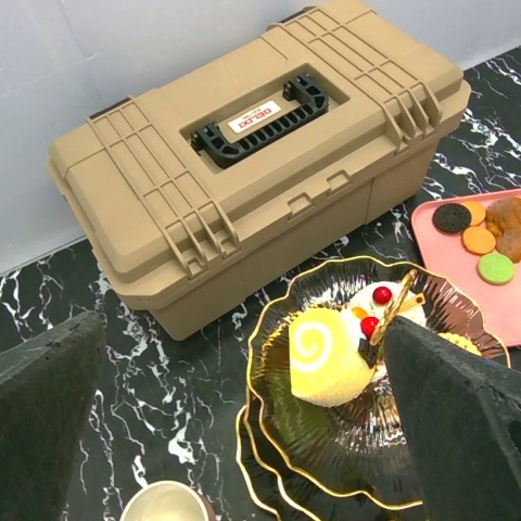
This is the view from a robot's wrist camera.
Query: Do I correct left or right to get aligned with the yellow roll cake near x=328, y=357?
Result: right
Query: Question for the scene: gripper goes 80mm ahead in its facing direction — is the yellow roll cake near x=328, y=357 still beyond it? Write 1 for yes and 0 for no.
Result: 0
